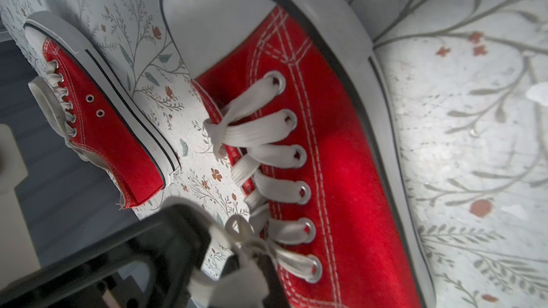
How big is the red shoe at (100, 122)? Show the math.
Real span ≈ 23.3 cm
Edges: (25, 24), (155, 194)
Apparent span = sqrt((155 - 25)^2 + (194 - 24)^2) = 214 px
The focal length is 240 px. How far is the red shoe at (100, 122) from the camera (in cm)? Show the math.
Depth = focal length * real span / apparent span = 240 * 23.3 / 214 = 26.1 cm
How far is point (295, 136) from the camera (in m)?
0.10
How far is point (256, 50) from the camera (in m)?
0.10
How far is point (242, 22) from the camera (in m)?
0.10
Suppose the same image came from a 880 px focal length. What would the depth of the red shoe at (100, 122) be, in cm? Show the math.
Depth = focal length * real span / apparent span = 880 * 23.3 / 214 = 95.8 cm
